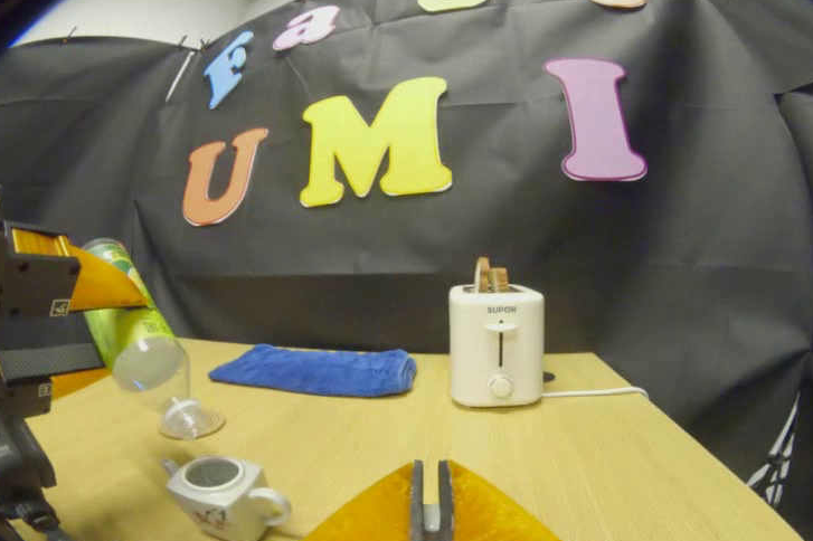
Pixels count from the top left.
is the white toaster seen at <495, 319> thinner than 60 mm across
no
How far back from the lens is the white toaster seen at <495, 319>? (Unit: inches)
17.0
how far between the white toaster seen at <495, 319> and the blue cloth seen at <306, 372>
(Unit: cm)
32.9
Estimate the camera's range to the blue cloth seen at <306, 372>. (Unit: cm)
55.2
